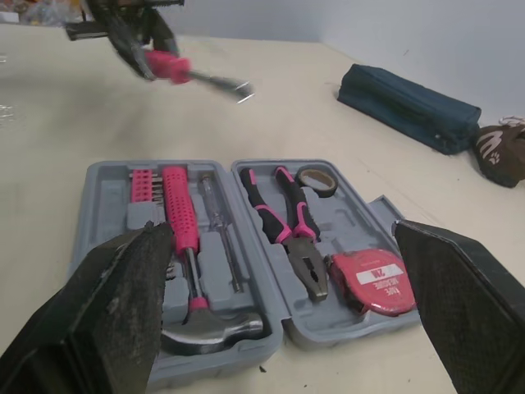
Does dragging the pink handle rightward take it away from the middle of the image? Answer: no
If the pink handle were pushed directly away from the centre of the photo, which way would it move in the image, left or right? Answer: left
